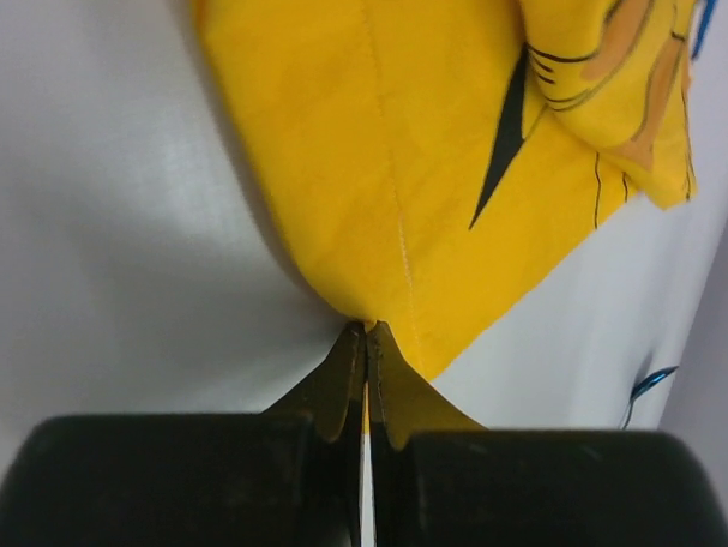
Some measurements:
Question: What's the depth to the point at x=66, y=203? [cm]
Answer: Somewhere near 8.1 cm.

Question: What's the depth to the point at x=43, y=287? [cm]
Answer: Somewhere near 8.3 cm.

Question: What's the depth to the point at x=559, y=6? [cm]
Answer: Somewhere near 14.0 cm.

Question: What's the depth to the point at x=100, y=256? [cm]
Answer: Somewhere near 8.8 cm.

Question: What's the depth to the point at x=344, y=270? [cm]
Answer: Somewhere near 13.2 cm.

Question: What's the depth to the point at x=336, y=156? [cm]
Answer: Somewhere near 11.8 cm.

